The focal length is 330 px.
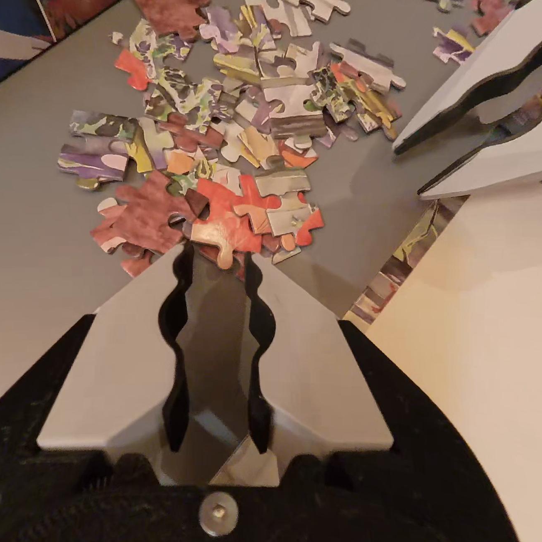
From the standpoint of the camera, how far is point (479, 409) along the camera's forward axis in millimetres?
175

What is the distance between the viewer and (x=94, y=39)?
6.68 inches

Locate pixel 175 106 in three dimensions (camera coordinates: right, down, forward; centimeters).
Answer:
(-5.0, -8.2, 16.6)

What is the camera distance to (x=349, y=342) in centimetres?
9.0

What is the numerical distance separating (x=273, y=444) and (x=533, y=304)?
18.9cm

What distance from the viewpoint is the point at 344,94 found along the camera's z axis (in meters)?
0.198

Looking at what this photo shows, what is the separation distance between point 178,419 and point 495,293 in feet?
0.620

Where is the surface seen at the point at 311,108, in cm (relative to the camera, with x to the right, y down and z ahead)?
(1.9, -8.7, 19.1)

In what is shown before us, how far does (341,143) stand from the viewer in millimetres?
198

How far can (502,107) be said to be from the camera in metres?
0.202

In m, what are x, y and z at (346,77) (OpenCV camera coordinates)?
(0.040, -0.109, 0.205)

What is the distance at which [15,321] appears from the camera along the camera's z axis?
123 millimetres

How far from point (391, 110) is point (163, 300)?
0.182m

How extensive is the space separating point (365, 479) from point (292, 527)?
18 mm

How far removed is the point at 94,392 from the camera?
0.220 feet

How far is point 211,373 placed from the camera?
142mm
